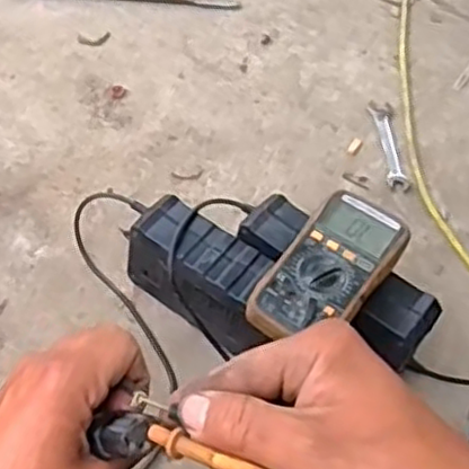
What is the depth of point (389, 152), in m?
0.99
